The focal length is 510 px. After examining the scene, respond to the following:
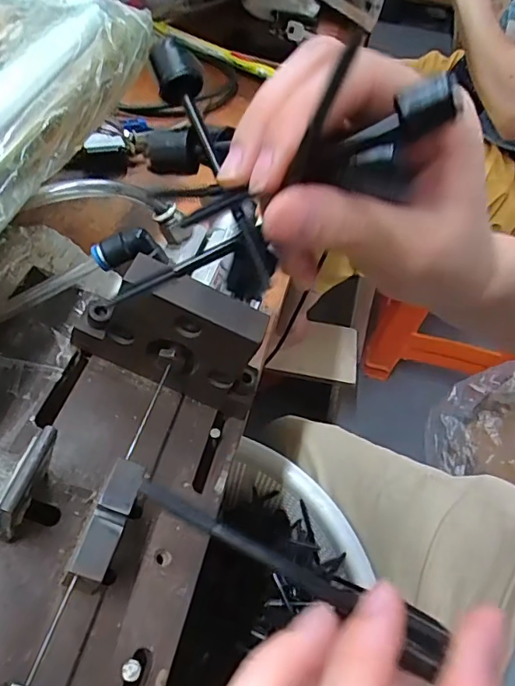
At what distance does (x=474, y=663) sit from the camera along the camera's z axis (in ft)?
0.394

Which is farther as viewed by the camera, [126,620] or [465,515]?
[465,515]

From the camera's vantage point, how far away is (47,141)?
255 millimetres

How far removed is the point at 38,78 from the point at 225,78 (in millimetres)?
419

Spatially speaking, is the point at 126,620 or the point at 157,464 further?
the point at 157,464

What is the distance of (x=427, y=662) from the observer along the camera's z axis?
126mm

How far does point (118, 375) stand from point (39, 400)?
1.69 inches

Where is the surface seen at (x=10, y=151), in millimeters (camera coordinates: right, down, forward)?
(-111, -86, 231)

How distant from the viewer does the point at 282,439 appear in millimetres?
609

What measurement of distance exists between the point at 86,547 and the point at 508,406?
0.718 meters

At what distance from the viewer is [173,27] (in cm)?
63.1

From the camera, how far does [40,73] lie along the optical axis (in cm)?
26.8

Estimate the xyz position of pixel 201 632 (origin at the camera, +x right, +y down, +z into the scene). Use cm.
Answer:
(-4.6, 24.1, 42.8)

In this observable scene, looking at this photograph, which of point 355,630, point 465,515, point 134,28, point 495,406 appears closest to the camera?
point 355,630

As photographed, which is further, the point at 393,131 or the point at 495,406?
the point at 495,406

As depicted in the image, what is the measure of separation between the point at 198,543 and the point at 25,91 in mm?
240

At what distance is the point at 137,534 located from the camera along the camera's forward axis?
244 millimetres

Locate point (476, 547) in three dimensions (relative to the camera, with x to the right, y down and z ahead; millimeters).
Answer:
(172, 160, 403)

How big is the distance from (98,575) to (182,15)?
26.36 inches

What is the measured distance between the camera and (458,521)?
0.417 m

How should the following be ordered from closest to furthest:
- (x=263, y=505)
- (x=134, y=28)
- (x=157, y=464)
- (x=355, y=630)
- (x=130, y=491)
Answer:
1. (x=355, y=630)
2. (x=130, y=491)
3. (x=157, y=464)
4. (x=134, y=28)
5. (x=263, y=505)

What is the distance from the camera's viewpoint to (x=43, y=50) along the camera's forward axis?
28.1 cm

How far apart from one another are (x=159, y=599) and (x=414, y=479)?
1.001ft
